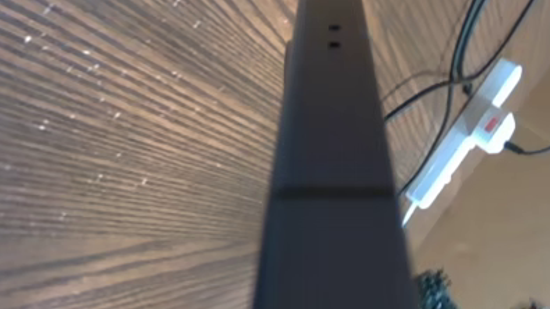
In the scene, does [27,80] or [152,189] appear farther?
[152,189]

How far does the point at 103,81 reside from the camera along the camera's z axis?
0.158m

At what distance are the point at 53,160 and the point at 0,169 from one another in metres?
0.016

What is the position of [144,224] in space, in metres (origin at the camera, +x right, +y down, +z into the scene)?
(-0.059, 0.032, 0.214)

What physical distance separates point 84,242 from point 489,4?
0.368 m

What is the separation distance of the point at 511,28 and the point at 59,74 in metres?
0.483

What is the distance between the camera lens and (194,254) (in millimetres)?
262

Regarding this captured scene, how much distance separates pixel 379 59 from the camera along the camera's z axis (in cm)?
29.0

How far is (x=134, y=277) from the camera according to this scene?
23.3cm

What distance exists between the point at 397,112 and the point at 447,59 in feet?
0.252

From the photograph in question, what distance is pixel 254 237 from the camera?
1.006ft

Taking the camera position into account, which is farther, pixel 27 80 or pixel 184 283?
pixel 184 283

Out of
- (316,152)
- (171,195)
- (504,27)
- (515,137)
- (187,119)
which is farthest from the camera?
(515,137)

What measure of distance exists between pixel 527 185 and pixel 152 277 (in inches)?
32.49

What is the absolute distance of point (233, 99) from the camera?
0.210 m

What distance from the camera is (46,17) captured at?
134 millimetres

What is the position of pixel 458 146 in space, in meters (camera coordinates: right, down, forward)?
(0.222, -0.010, 0.526)

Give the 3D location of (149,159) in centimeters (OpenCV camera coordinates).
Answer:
(-5.1, 0.2, 19.3)

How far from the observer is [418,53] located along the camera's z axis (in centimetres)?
33.1

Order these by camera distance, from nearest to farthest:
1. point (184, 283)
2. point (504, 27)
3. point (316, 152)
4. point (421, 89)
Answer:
point (316, 152), point (184, 283), point (421, 89), point (504, 27)

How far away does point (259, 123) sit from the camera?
9.25 inches

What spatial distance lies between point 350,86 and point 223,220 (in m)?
0.192

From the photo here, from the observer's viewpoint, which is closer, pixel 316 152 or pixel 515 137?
pixel 316 152
